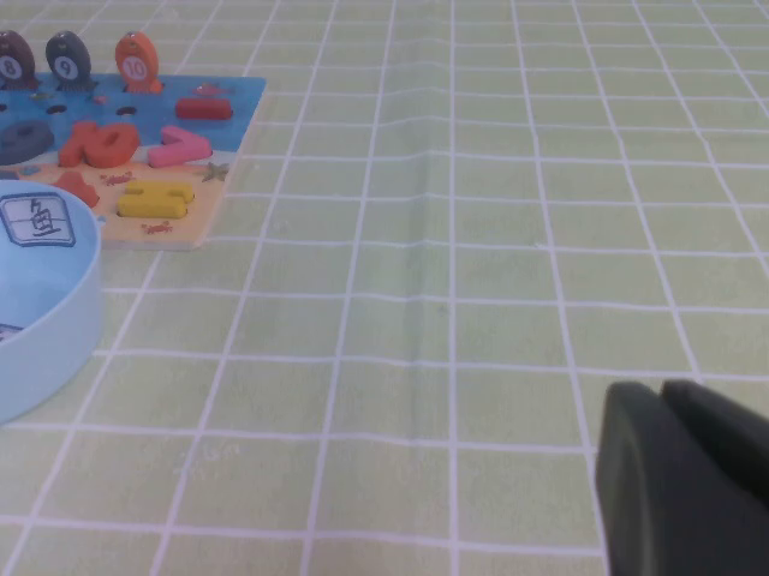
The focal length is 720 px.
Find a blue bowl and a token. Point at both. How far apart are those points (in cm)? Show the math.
Blue bowl: pixel (65, 336), depth ~ 27.4 cm
Token: pixel (17, 60), depth ~ 47.0 cm
Gap across the image ~ 20.2 cm
Depth gap = 47.0 - 27.4 = 19.6 cm
Straight-line distance = sqrt(gap across the image**2 + depth gap**2) = sqrt(20.2**2 + 19.6**2) = 28.1 cm
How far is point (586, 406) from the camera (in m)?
0.279
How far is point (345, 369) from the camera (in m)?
0.297
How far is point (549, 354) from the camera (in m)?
0.300
